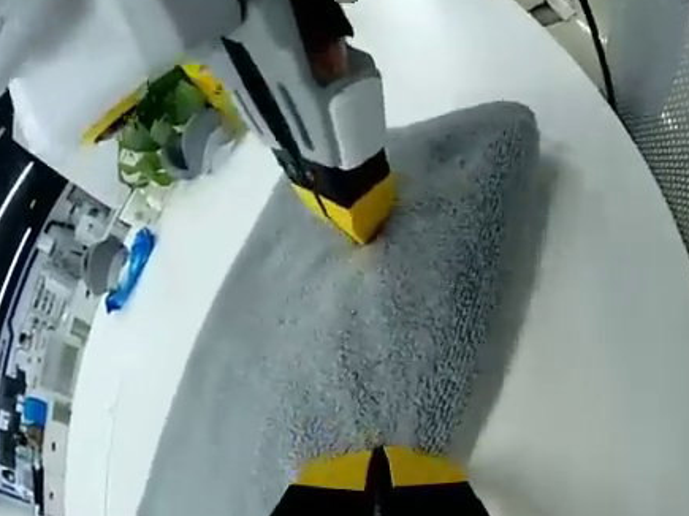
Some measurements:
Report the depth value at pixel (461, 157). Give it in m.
It's 0.151 meters away.
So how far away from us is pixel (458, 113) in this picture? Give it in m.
About 0.164 meters from the camera.
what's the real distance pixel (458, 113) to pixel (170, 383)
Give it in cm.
Somewhere around 30.7 centimeters.
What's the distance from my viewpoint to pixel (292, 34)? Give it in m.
Pixel (292, 34) sits about 0.077 meters away.
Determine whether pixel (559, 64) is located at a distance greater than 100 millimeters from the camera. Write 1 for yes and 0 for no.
1
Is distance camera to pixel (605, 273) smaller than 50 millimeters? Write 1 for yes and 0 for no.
0
